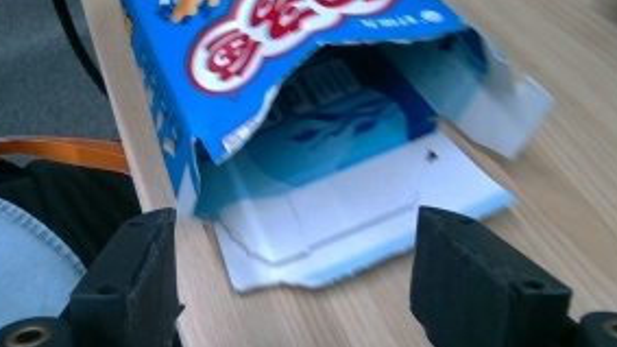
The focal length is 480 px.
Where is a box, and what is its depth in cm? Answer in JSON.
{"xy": [249, 16], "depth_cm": 14.0}
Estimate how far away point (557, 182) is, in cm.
14.9
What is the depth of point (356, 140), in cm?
16.7
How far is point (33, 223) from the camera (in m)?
0.239
